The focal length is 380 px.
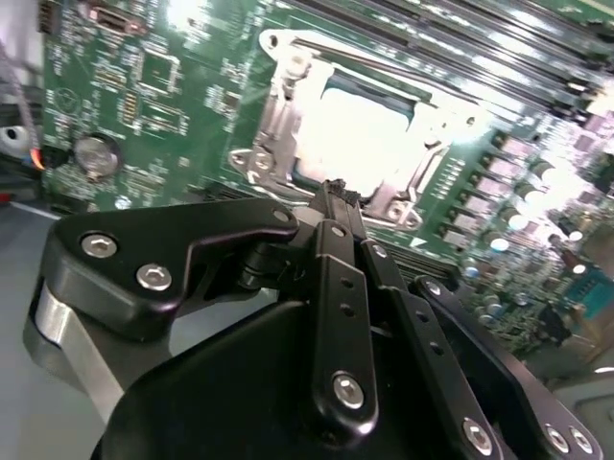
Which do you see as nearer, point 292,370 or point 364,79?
point 292,370

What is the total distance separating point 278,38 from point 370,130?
5.5 centimetres

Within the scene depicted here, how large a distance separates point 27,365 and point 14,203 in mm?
103

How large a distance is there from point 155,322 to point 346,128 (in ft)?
0.408

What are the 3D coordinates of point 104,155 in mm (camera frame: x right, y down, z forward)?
(-99, -35, 184)

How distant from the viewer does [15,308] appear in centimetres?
15.4

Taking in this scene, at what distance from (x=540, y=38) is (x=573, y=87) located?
2.5 centimetres

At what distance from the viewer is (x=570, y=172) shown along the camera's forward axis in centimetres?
18.0

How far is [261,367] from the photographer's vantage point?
0.070 metres

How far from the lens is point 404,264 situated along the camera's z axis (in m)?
0.209

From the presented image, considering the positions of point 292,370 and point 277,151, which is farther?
point 277,151

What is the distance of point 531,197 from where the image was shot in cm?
18.0

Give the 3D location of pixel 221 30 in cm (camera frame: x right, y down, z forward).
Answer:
(-3.6, -8.3, 15.9)

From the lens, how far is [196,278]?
0.096m

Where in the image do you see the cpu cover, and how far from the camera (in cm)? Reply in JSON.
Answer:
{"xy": [279, 126], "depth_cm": 17.2}

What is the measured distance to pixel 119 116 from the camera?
0.180 metres

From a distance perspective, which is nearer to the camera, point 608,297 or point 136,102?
point 136,102

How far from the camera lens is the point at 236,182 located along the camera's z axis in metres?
0.194
